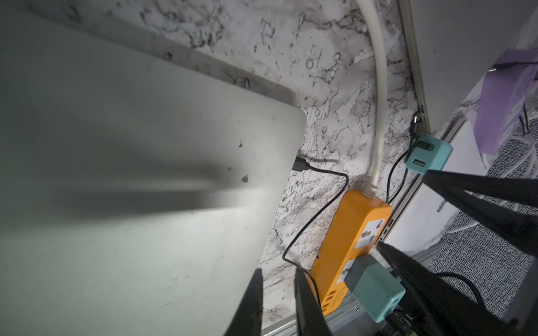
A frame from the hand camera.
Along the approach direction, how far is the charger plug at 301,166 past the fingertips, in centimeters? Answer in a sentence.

Counting only the direction the gripper points, the charger plug at 301,166 is ahead of the jaw tips by 5.8 centimeters.

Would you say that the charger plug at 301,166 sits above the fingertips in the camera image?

Yes.

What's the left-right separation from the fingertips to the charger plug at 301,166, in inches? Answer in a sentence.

The side-to-side move that centers the gripper on the charger plug at 301,166 is 0.8 inches right.

